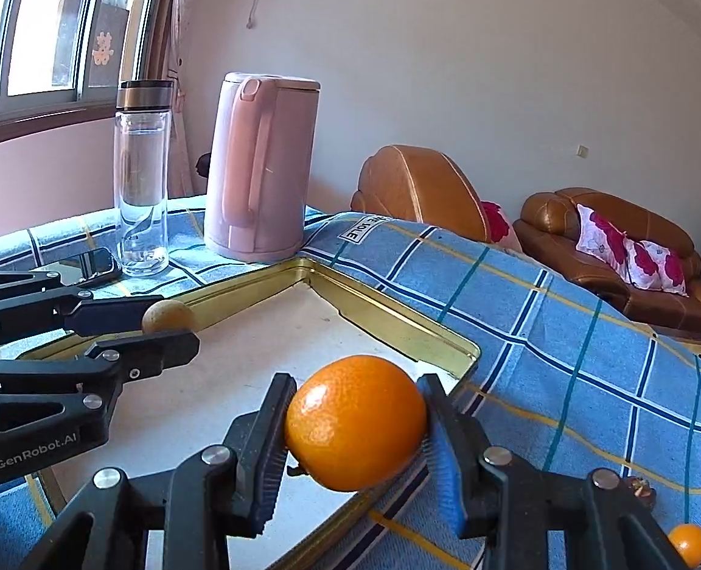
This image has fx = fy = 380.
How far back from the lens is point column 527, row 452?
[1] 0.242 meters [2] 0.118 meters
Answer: 1
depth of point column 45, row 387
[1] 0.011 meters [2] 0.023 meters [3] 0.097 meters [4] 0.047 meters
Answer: 3
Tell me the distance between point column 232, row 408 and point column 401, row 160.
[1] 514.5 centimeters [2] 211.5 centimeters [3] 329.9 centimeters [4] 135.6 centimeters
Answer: 4
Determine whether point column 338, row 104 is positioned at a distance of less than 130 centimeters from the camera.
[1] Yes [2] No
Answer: 2
